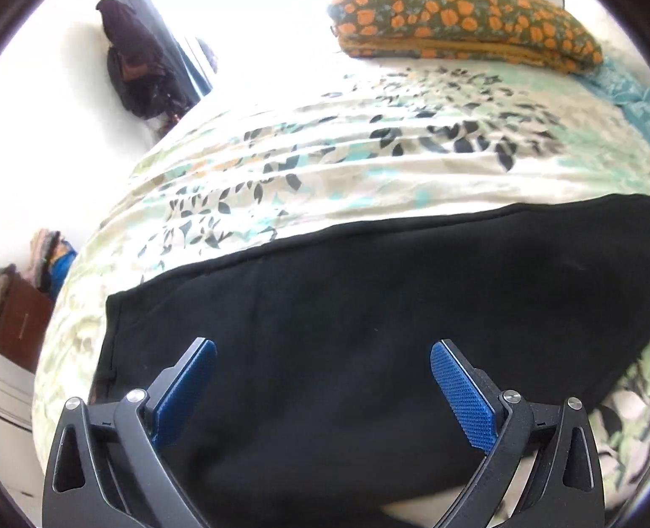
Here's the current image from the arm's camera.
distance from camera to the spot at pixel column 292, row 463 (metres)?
About 0.119 metres
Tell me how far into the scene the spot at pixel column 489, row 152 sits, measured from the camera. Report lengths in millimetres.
About 249 millimetres
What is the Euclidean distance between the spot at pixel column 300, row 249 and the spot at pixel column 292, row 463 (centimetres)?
About 15.8 centimetres
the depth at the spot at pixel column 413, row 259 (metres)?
About 0.183 metres
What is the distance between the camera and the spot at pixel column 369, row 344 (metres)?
About 0.160 metres
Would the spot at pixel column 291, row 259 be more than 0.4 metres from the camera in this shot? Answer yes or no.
No
